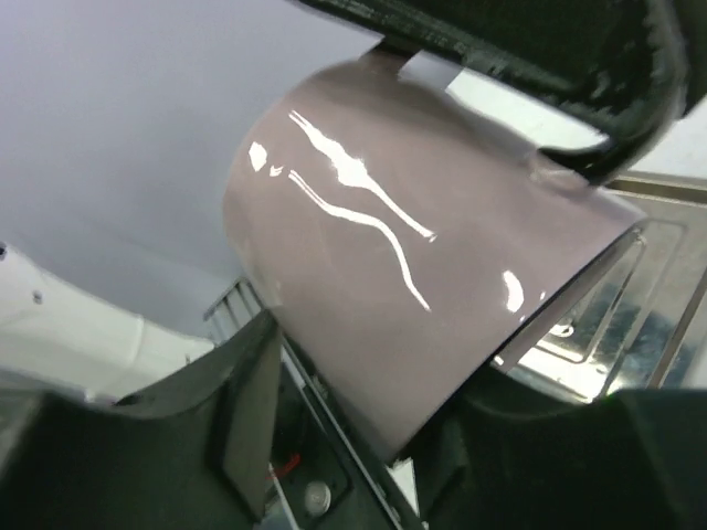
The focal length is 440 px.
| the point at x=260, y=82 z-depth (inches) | 22.6 |
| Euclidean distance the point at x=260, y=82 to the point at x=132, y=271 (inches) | 12.5 |
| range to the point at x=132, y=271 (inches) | 24.2 |
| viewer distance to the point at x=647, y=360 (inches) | 13.0 |
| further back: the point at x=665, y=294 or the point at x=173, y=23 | point at x=173, y=23 |
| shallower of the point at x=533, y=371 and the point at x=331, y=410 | point at x=533, y=371 |
